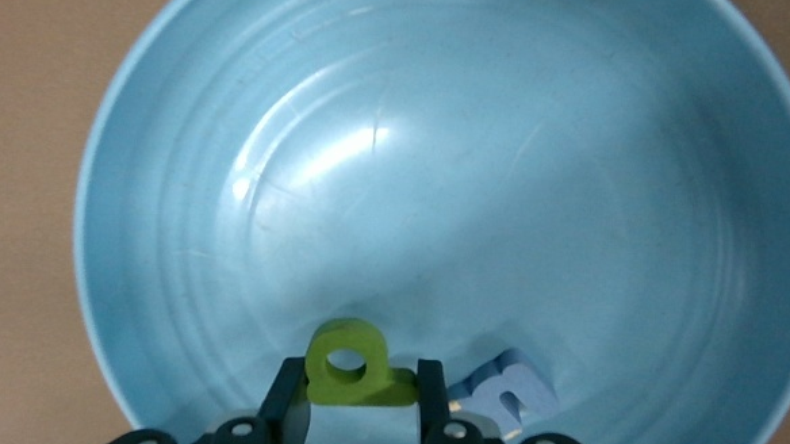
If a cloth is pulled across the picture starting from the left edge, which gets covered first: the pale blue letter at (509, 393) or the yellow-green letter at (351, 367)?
The yellow-green letter.
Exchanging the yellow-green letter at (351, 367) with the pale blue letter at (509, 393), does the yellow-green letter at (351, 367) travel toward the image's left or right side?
Right.
